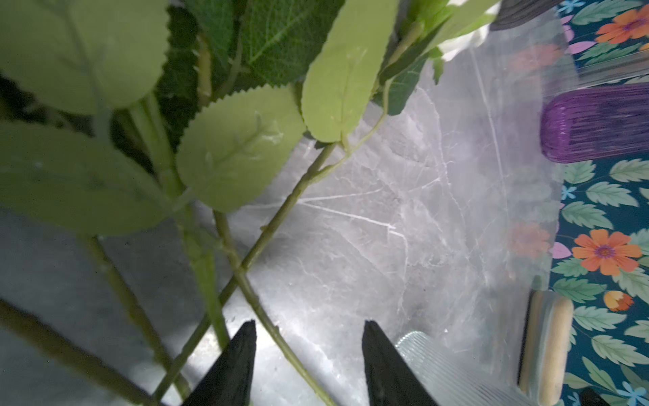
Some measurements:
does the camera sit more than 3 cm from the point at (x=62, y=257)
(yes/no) yes
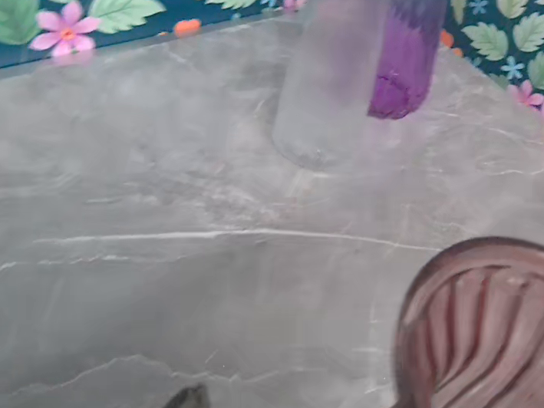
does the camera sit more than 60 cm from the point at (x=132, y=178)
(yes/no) no
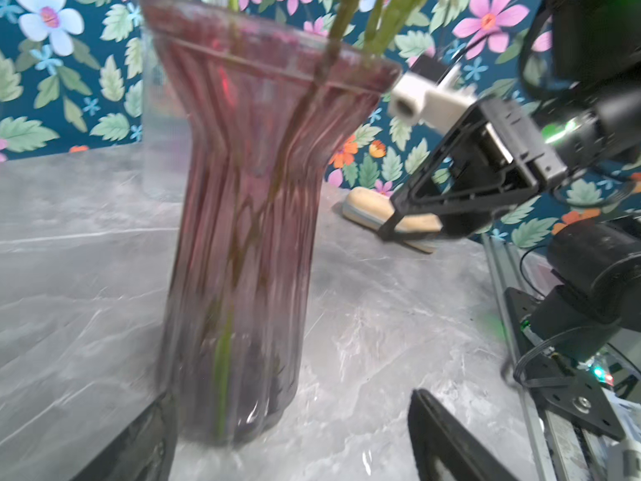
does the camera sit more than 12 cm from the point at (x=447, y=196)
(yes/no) yes
